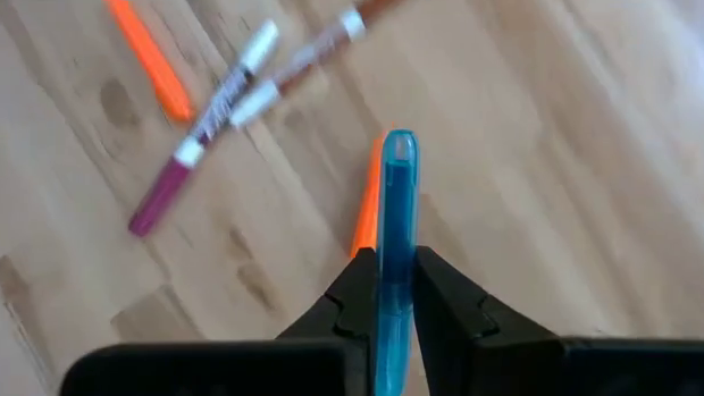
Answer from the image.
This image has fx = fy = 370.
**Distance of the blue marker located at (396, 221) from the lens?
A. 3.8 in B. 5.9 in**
A

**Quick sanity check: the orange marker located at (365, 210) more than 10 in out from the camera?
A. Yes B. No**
B

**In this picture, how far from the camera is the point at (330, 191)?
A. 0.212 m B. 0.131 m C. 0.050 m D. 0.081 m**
A

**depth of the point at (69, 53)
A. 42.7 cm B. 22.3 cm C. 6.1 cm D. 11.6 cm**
B

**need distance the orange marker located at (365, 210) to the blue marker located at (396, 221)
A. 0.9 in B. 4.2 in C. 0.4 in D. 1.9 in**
B

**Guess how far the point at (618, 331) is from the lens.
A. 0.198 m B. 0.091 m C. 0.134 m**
A

